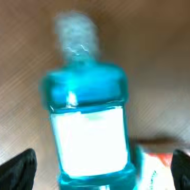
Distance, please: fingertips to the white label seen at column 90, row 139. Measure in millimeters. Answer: 54 millimetres
